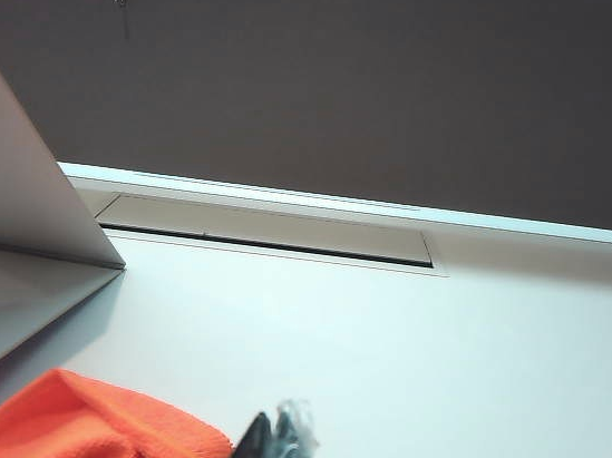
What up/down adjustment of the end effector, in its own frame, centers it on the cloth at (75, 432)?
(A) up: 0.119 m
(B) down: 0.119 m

B

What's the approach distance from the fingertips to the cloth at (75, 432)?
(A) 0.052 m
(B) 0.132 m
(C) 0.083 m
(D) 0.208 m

C

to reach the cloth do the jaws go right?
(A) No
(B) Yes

A

